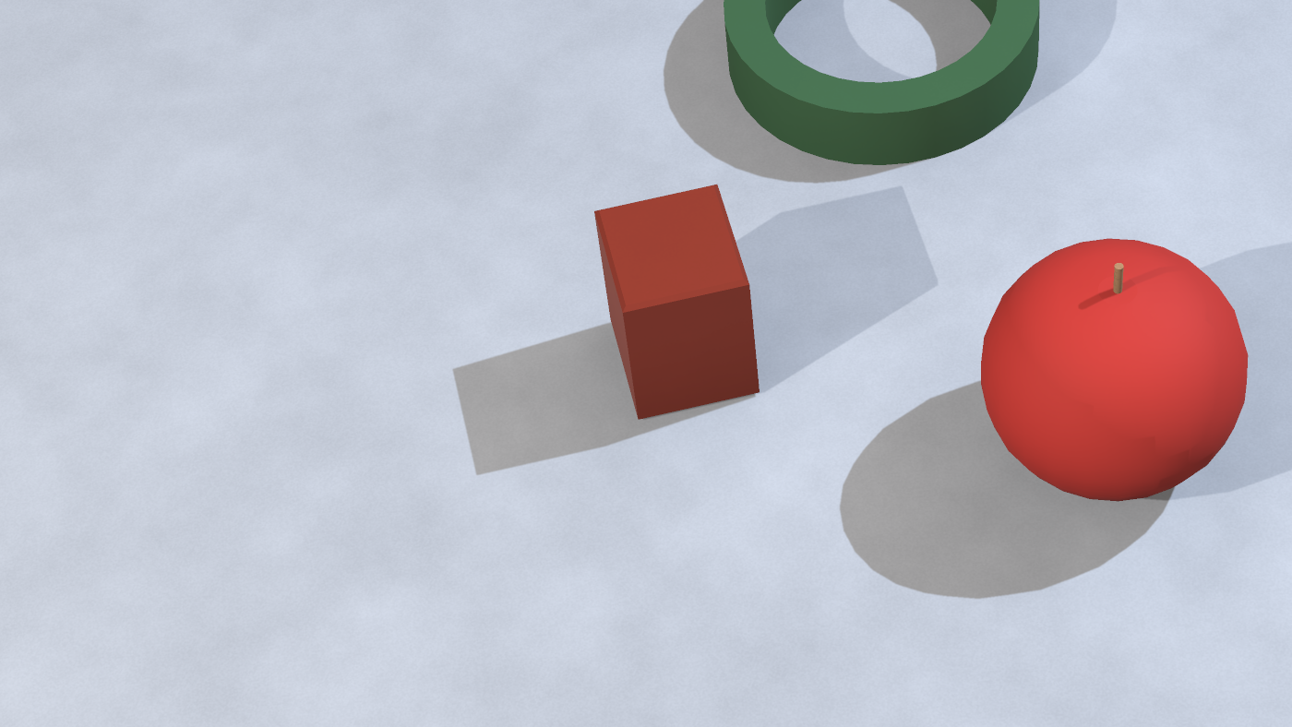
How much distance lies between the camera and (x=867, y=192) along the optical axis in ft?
3.092

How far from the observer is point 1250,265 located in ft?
2.982

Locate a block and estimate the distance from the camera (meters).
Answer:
(678, 301), 0.853 meters

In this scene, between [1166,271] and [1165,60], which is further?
[1165,60]

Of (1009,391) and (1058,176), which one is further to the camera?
(1058,176)

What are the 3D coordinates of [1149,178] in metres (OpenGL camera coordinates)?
(0.160, 0.059, -0.936)

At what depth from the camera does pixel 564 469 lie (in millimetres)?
882

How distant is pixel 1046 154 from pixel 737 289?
145 millimetres

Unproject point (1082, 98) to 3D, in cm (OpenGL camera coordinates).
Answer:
(14.3, 8.7, -96.0)

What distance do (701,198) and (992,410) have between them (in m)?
0.110

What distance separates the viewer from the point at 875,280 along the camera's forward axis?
36.17 inches

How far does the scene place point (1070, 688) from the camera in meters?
0.817

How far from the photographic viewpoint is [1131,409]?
80.7 centimetres

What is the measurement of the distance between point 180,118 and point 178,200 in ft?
0.125

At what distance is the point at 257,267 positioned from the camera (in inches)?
37.21

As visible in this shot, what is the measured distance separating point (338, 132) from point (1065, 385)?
289 mm

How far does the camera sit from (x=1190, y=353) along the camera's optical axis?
810mm

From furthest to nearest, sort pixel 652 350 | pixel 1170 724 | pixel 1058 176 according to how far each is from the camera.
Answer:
1. pixel 1058 176
2. pixel 652 350
3. pixel 1170 724
